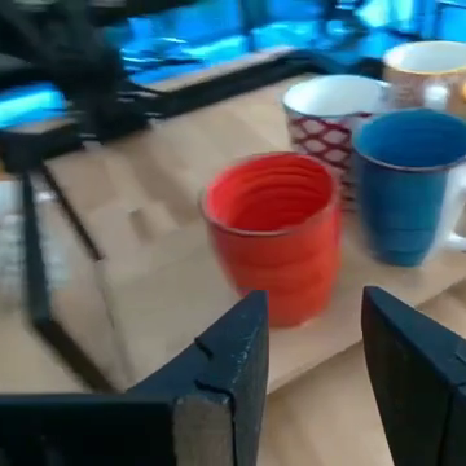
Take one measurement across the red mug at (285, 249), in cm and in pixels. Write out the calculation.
True size ≈ 12.1 cm
Edges: (257, 156), (307, 321)
Apparent size = √((307 - 257)² + (321 - 156)²) = 172 px
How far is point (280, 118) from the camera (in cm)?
66.5
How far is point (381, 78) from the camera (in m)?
0.719
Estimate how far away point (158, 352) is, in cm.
31.1
